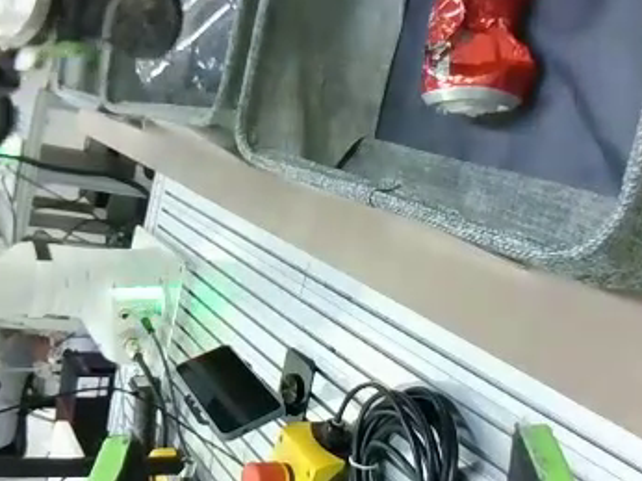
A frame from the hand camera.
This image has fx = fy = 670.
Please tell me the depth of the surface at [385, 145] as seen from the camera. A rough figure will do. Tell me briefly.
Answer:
About 43 cm from the camera.
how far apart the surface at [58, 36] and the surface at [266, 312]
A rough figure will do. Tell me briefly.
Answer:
They're about 53 cm apart.
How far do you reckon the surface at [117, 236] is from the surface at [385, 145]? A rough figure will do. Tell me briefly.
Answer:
Best guess: 241 cm.
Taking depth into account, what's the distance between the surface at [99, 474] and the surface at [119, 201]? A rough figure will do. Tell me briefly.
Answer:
I'd say 260 cm.
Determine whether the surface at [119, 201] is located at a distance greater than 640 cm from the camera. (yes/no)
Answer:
No.
